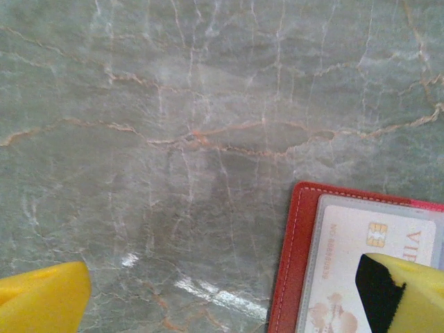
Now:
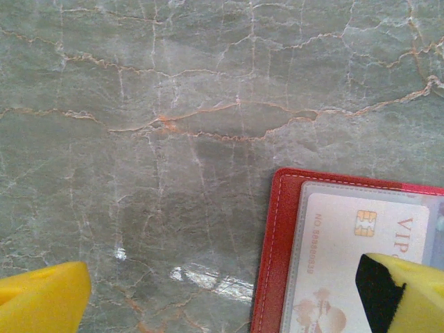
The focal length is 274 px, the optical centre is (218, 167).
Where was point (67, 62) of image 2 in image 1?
[114, 81]
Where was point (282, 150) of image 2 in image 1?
[302, 166]
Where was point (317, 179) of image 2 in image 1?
[333, 192]
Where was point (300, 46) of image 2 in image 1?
[321, 74]
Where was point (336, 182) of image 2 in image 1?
[351, 196]
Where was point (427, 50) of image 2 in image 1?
[435, 81]
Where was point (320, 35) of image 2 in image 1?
[338, 64]
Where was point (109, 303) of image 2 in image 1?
[138, 299]
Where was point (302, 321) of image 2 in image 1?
[316, 323]
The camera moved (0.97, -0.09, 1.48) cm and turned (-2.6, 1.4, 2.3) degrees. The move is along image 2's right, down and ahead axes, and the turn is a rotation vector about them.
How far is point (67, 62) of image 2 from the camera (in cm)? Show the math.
Same point in image 1: (114, 81)
Lens distortion: small
Corrected for the turn = (114, 81) rotated by (2.6, -1.4, -2.3) degrees = (101, 71)
Shift in x = 101 - 67 = 34 px
Pixels from centre = 101 - 218 = -117 px
Depth = (focal length * move right - pixels from centre * move ahead) / shift = (274 * 0.97 - (-117) * 1.48) / 34 = (265.78 - (-173.16)) / 34 = 438.94 / 34 = 12.9 cm
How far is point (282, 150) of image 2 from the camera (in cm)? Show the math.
Same point in image 1: (302, 166)
Lens distortion: small
Corrected for the turn = (302, 166) rotated by (2.6, -1.4, -2.3) degrees = (294, 150)
Shift in x = 294 - 282 = 12 px
Pixels from centre = 294 - 218 = 76 px
Depth = (focal length * move right - pixels from centre * move ahead) / shift = (274 * 0.97 - 76 * 1.48) / 12 = (265.78 - 112.48) / 12 = 153.3 / 12 = 12.8 cm
